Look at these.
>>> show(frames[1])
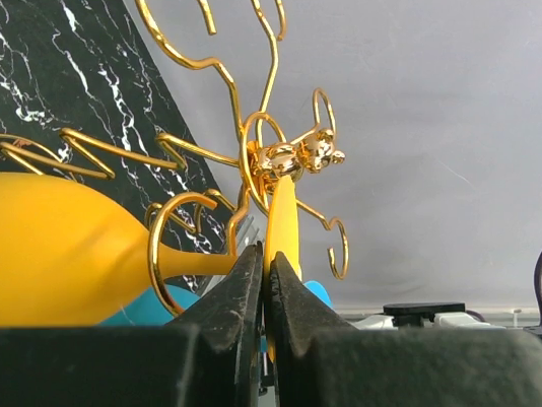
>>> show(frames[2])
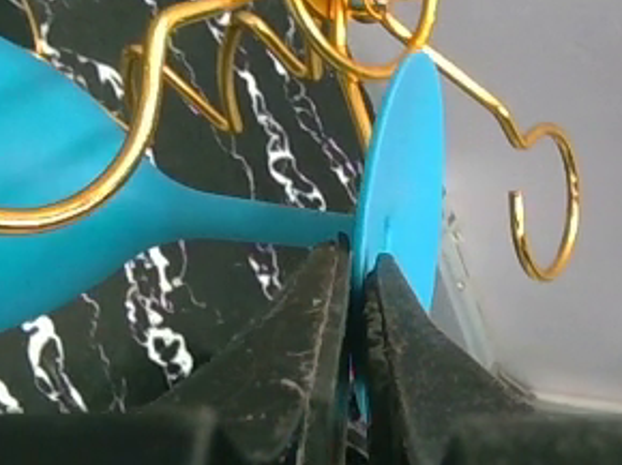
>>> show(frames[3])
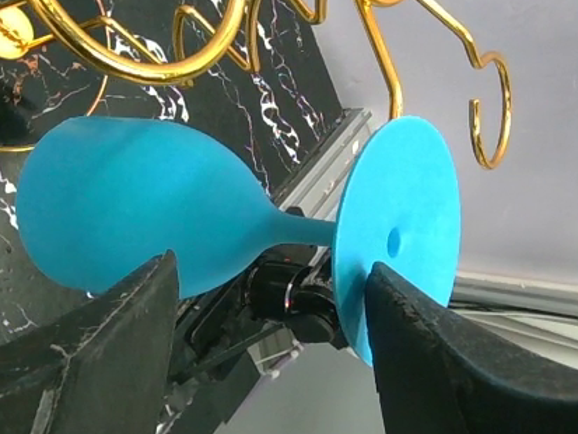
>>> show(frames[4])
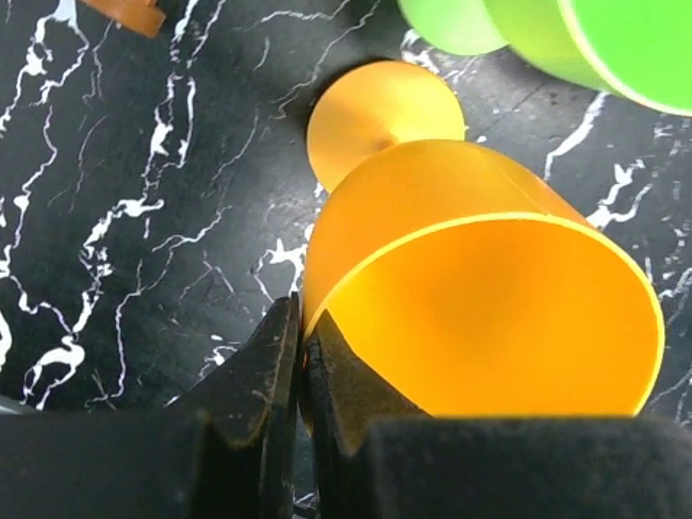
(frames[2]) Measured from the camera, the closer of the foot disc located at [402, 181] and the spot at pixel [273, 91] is the foot disc located at [402, 181].
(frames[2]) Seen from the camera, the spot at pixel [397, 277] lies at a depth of 13 centimetres.
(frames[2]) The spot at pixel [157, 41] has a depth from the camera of 14 centimetres.
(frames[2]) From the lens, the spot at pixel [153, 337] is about 53 centimetres away.
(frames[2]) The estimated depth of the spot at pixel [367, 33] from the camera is 67 centimetres.
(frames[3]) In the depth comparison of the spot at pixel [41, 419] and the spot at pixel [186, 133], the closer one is the spot at pixel [41, 419].
